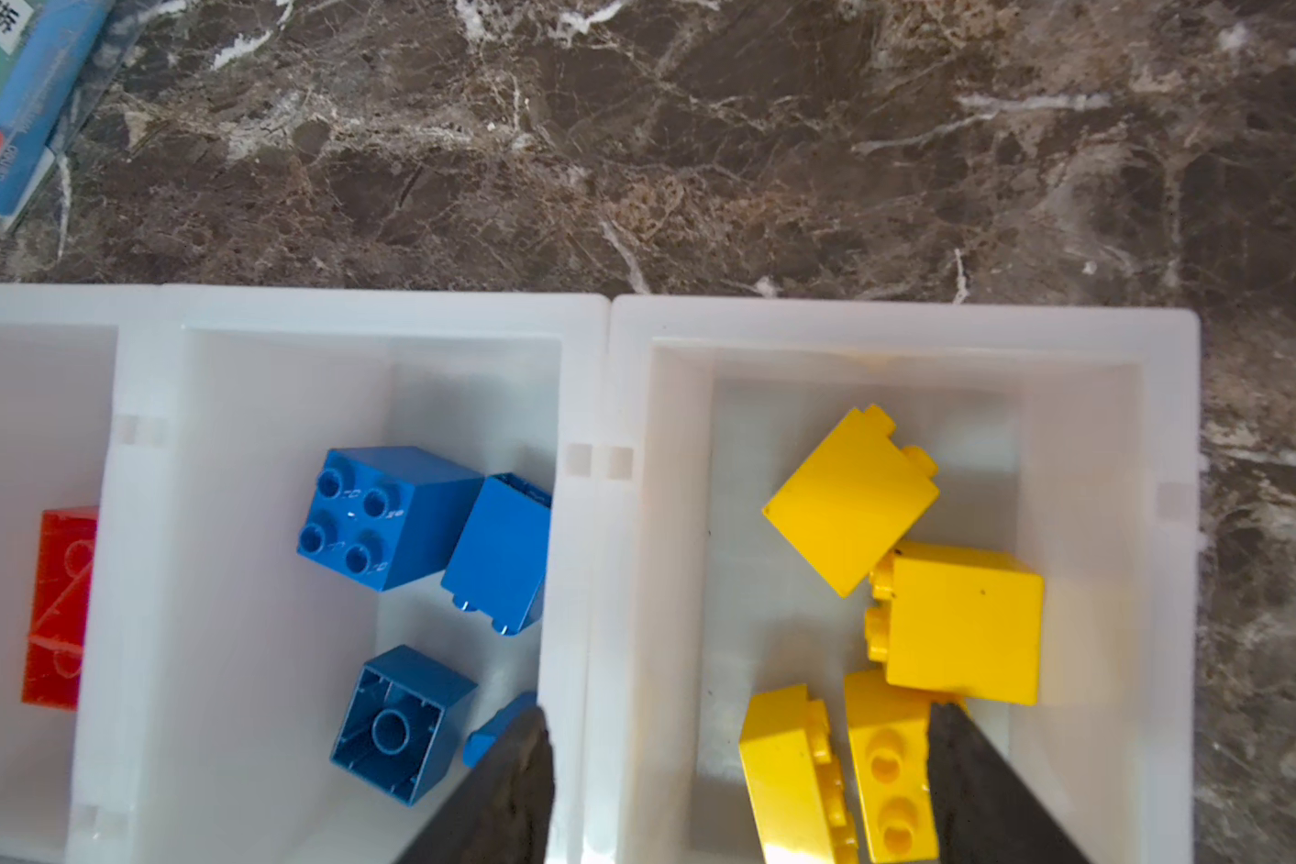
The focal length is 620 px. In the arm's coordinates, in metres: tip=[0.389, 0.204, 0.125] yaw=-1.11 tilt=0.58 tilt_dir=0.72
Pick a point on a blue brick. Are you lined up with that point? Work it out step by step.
Blue brick: pixel (394, 499)
Going straight down, the gripper lands at: (787, 585)
Offset right in the image ~ -0.112 m
Offset up in the image ~ 0.029 m
Image right, in the arm's axes = (cos(yaw), sin(yaw)) = (cos(-1.11), sin(-1.11)) = (0.445, -0.896)
Image up, in the arm's axes = (-sin(yaw), cos(yaw)) = (0.896, 0.445)
Move = offset right * image right + offset up * image up = -0.112 * (0.445, -0.896) + 0.029 * (0.896, 0.445) = (-0.024, 0.113) m
Target = tip + move = (0.389, 0.204) + (-0.024, 0.113) = (0.365, 0.317) m
Distance to move = sqrt((-0.024)**2 + 0.113**2) = 0.116 m
Lined up (within 0.02 m)? 0.116 >= 0.02, so no
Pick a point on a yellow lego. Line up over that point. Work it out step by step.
Yellow lego: pixel (859, 492)
Going straight down, the gripper lands at: (787, 585)
Offset right in the image ~ 0.023 m
Offset up in the image ~ 0.030 m
Image right, in the arm's axes = (cos(yaw), sin(yaw)) = (cos(-1.11), sin(-1.11)) = (0.445, -0.896)
Image up, in the arm's axes = (-sin(yaw), cos(yaw)) = (0.896, 0.445)
Move = offset right * image right + offset up * image up = 0.023 * (0.445, -0.896) + 0.030 * (0.896, 0.445) = (0.037, -0.007) m
Target = tip + move = (0.389, 0.204) + (0.037, -0.007) = (0.426, 0.197) m
Distance to move = sqrt(0.037**2 + (-0.007)**2) = 0.038 m
Lined up before the move (within 0.02 m)? 0.038 >= 0.02, so no
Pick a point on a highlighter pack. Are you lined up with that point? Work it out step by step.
Highlighter pack: pixel (3, 33)
Going straight down, the gripper lands at: (787, 585)
Offset right in the image ~ -0.311 m
Offset up in the image ~ 0.200 m
Image right, in the arm's axes = (cos(yaw), sin(yaw)) = (cos(-1.11), sin(-1.11)) = (0.445, -0.896)
Image up, in the arm's axes = (-sin(yaw), cos(yaw)) = (0.896, 0.445)
Move = offset right * image right + offset up * image up = -0.311 * (0.445, -0.896) + 0.200 * (0.896, 0.445) = (0.041, 0.368) m
Target = tip + move = (0.389, 0.204) + (0.041, 0.368) = (0.430, 0.572) m
Distance to move = sqrt(0.041**2 + 0.368**2) = 0.370 m
Lined up (within 0.02 m)? 0.370 >= 0.02, so no
